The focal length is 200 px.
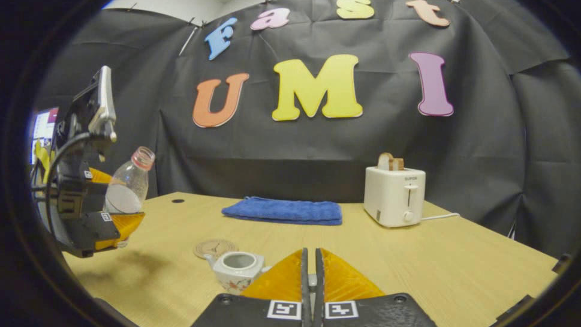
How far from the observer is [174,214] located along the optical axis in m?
0.540

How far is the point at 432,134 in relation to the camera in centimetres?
54.1

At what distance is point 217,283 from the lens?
0.224m

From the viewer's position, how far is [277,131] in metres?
0.762

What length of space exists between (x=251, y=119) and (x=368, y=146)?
1.632ft

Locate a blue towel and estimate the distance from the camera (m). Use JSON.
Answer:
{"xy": [283, 210], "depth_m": 0.551}

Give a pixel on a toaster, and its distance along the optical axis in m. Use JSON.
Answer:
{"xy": [395, 195], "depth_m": 0.406}

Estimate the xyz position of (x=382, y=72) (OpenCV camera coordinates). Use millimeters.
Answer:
(345, -406, 604)

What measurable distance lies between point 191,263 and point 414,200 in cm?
51.1

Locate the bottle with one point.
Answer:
[128,188]

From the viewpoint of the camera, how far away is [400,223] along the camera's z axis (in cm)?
40.3

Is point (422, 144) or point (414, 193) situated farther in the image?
point (422, 144)

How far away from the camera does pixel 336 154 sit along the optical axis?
2.229 ft

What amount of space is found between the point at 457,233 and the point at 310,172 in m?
0.546

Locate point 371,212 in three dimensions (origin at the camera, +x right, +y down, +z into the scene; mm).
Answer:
(237, 167, 516)

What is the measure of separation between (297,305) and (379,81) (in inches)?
30.30

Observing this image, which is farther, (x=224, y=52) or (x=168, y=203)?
(x=224, y=52)

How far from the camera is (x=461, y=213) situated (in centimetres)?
49.7

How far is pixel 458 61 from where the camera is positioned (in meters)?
0.442

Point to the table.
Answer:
[467, 268]

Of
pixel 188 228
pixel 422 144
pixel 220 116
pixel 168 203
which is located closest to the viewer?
pixel 188 228
